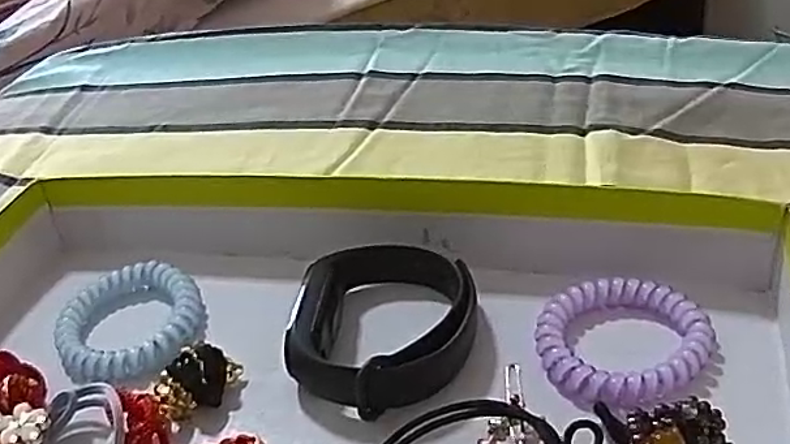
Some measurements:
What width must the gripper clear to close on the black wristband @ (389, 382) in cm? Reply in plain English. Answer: The width of the black wristband @ (389, 382) is 5 centimeters.
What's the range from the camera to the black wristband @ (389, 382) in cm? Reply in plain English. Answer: From the lens, the black wristband @ (389, 382) is about 22 centimeters away.
